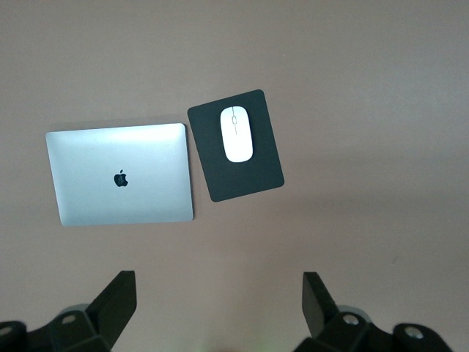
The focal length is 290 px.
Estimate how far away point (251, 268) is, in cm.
64.9
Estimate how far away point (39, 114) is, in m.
0.605
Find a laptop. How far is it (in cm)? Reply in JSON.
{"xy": [118, 175], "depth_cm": 61.4}
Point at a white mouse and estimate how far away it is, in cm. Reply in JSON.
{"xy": [233, 117], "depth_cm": 57.2}
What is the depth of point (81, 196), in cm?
62.6
